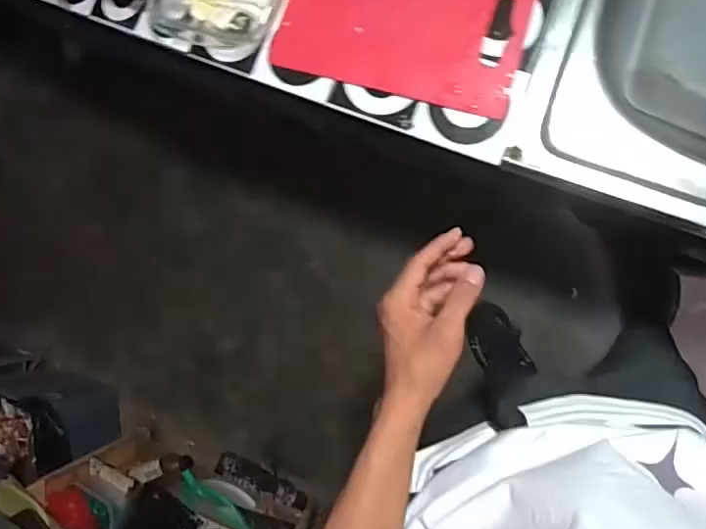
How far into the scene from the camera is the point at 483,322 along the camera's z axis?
1.36 meters

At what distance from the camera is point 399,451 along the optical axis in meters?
0.45

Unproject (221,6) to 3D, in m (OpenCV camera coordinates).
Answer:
(-0.168, -0.294, 0.664)

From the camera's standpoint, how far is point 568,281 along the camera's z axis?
1289 millimetres

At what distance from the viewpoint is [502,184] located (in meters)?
1.22

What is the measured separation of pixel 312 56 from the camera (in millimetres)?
648

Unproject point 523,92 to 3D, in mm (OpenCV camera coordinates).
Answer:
(172, -175, 580)

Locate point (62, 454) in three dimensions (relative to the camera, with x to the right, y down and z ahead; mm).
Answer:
(-772, 519, 1397)

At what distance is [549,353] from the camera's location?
138.0 centimetres

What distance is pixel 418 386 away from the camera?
0.46 meters

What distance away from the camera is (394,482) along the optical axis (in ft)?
1.48

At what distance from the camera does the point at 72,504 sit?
3.944 feet
